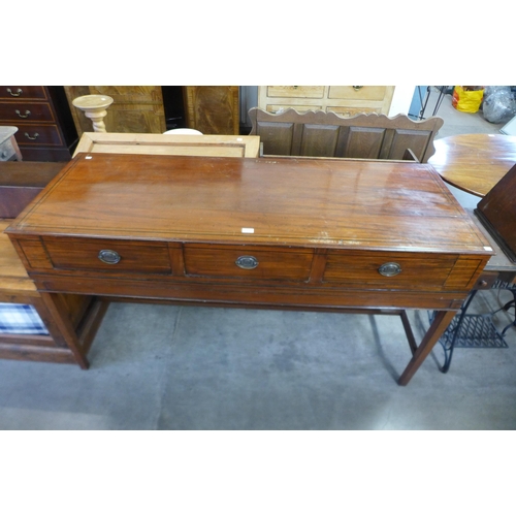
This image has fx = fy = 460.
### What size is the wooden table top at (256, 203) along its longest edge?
around 1.62 metres

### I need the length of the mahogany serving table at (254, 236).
around 1.79 metres

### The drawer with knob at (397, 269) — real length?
around 0.54 metres

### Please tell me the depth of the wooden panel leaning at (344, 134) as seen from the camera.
around 2.51 metres

